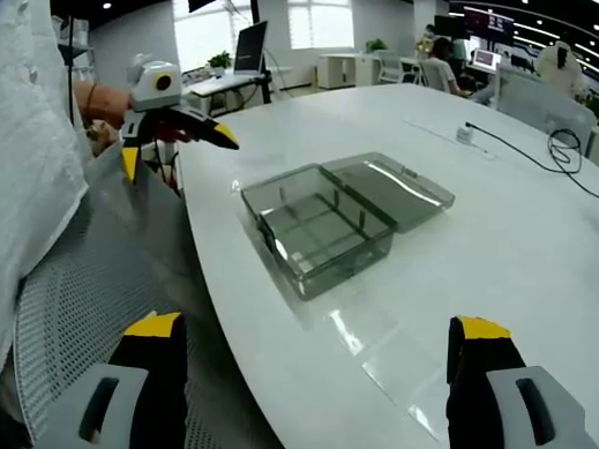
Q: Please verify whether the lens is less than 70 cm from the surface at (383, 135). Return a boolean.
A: True
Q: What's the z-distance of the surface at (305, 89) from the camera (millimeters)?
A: ~4545 mm
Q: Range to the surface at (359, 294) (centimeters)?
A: ~22.9 cm
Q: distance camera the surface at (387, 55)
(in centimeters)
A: ~295.0 cm
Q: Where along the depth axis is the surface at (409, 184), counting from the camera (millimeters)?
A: ~323 mm
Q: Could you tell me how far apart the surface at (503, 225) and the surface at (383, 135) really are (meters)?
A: ~0.349 m
